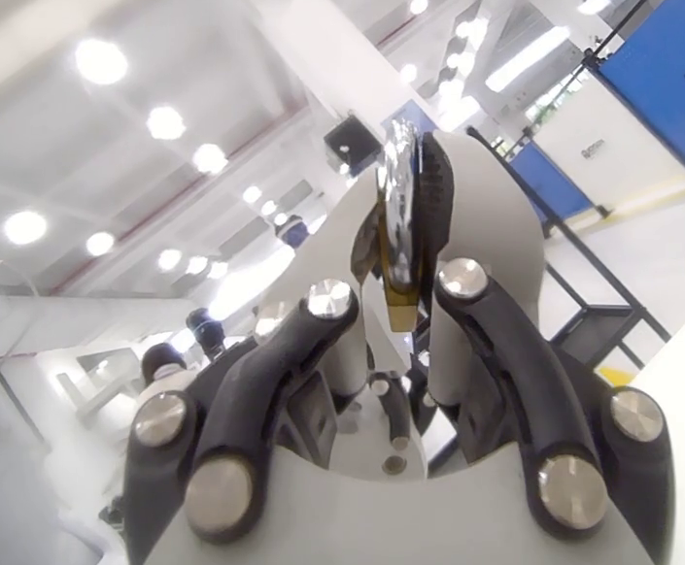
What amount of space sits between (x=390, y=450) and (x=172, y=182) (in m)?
5.48

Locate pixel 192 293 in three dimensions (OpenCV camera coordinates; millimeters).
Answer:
(-2091, 125, 7211)

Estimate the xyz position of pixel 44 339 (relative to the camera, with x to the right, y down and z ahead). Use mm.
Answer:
(-3172, 579, 5662)

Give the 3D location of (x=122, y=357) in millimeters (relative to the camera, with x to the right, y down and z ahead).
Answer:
(-2764, 916, 6717)

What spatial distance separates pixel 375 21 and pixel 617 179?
286.9 cm

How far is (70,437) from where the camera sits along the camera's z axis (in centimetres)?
589.2

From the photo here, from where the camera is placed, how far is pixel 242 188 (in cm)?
599.8

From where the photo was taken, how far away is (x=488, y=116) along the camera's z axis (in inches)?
214.62

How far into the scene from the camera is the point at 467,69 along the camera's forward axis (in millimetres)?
5385

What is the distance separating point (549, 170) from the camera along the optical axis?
13.503ft

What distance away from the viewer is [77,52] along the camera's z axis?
305.1 centimetres

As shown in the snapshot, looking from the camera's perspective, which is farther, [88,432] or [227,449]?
[88,432]

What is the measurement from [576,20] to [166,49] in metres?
4.31

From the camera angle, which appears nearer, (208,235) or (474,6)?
(474,6)

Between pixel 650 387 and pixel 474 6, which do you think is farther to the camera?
pixel 474 6

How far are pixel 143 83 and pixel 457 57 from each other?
12.175ft

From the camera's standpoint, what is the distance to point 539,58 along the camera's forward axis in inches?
201.80

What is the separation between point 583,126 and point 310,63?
2.16m

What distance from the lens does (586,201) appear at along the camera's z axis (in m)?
4.01

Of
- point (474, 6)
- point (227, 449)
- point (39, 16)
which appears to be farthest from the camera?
point (474, 6)

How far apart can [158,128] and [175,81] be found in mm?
566

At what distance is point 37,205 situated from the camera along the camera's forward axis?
171.86 inches

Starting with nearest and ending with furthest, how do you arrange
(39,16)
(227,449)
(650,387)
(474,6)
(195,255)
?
1. (227,449)
2. (650,387)
3. (39,16)
4. (474,6)
5. (195,255)
